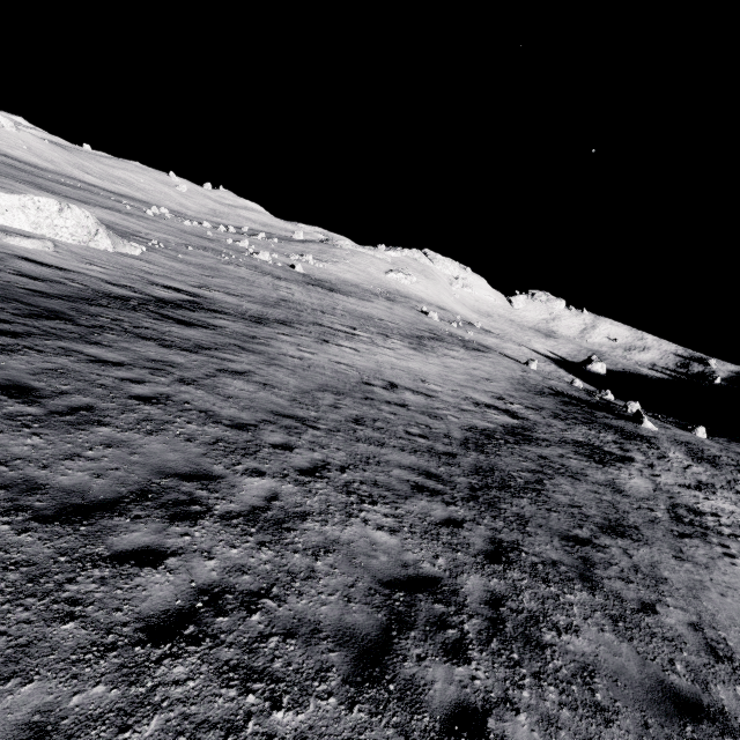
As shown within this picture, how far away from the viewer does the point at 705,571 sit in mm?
10258

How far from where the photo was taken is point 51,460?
553 centimetres

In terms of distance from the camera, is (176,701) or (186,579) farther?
(186,579)

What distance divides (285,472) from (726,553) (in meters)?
15.1

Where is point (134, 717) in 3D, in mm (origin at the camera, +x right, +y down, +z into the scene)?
(-1925, 2843, 3027)

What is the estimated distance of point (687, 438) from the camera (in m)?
28.7

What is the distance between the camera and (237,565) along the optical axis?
489 cm

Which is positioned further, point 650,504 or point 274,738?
point 650,504

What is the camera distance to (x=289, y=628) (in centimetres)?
430

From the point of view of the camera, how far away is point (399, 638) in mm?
4711

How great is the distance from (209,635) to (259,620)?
56 cm

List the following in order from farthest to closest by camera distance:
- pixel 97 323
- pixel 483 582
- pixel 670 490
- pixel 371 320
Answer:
pixel 371 320 > pixel 670 490 > pixel 97 323 > pixel 483 582

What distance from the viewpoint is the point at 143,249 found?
1105 inches

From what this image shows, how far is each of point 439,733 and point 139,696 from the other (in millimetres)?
2898

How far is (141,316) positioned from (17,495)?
36.5ft

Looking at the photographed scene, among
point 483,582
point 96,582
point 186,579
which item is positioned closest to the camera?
point 96,582

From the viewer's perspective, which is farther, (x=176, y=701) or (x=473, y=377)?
(x=473, y=377)

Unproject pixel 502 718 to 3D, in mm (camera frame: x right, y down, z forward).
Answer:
(1489, 3920, 4160)

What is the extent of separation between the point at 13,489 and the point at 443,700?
5866 millimetres

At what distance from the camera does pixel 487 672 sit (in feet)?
15.4

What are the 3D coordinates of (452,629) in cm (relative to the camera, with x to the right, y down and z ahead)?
(116, 364, 518)

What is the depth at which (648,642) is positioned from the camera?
6.42 m

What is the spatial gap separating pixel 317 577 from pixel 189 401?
18.7ft
